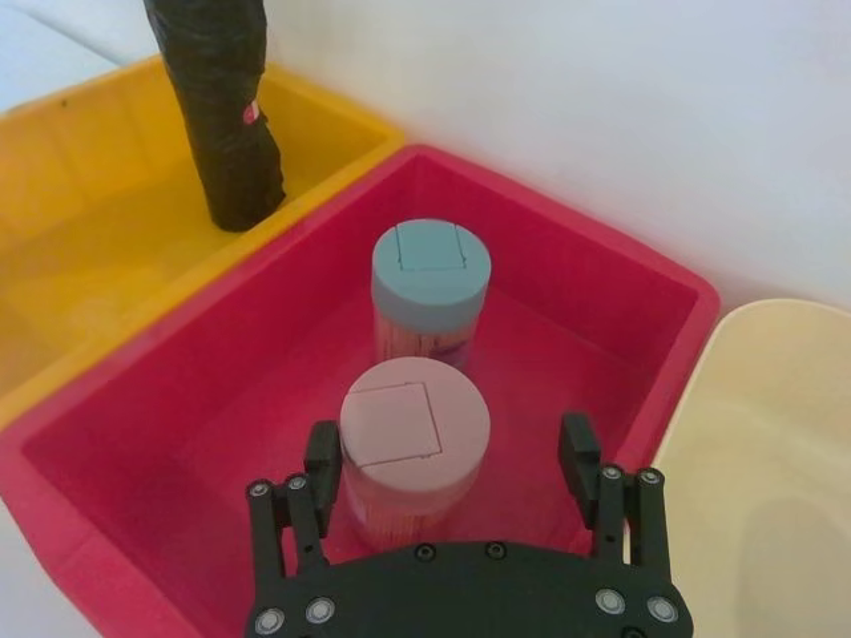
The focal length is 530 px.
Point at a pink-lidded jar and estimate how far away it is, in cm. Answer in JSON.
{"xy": [415, 419], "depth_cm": 17.0}
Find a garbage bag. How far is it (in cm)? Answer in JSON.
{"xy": [210, 40], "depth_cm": 22.6}
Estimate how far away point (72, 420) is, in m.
0.177
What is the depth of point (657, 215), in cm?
26.2
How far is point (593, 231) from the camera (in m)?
0.255
